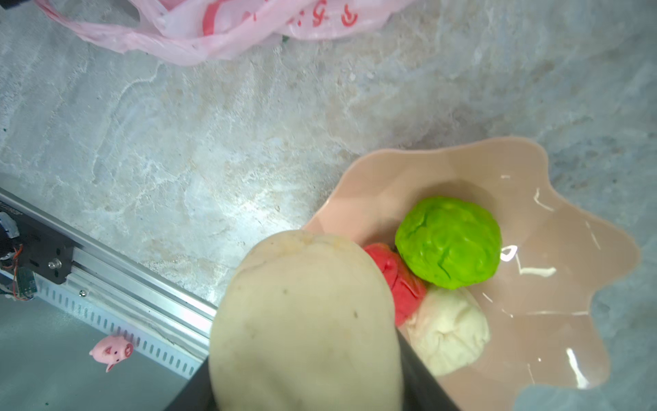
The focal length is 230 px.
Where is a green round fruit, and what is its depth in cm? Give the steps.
Location: (448, 237)
Opposite edges: (437, 285), (460, 200)
Size in pixels = √((460 - 437)² + (285 - 200)²) = 88 px
Actual size ≈ 6.3 cm
Depth = focal length × actual size / size in pixels = 230 × 6.3 / 88 = 16.5 cm
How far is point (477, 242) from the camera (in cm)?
15.4
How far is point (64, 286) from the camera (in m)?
0.332
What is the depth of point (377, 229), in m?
0.223
